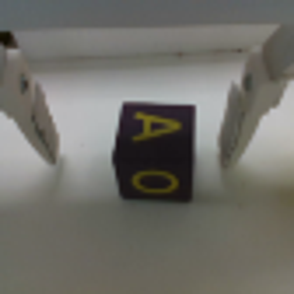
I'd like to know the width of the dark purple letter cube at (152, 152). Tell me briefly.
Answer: roughly 36 mm
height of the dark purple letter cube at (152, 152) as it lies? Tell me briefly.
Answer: It stands 36 mm high.
